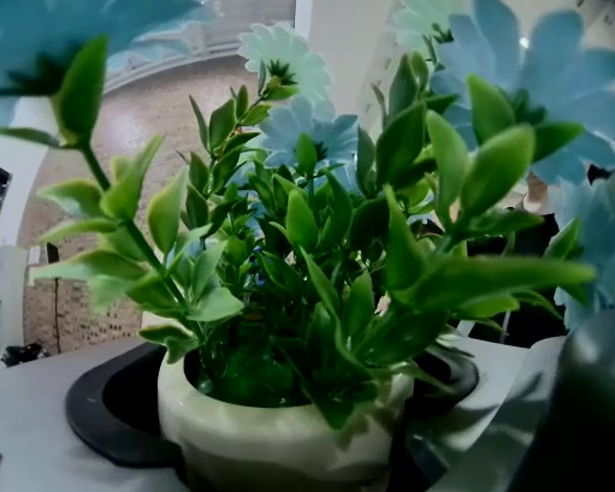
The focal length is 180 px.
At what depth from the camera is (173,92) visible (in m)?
1.899

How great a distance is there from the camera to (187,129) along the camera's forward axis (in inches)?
69.19

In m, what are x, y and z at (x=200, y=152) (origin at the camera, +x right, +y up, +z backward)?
(-1.195, 1.081, -1.707)

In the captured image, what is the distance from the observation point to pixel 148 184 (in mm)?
1523

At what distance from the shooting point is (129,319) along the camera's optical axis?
1.197 meters

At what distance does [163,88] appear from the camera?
1.898 metres

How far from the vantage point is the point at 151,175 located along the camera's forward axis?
61.03 inches

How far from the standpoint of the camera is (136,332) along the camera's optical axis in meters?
1.184

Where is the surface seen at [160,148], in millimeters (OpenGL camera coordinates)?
(-1776, 1218, -1641)

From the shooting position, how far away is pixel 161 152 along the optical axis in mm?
1633

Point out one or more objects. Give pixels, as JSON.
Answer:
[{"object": "flower pot", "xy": [278, 442]}]
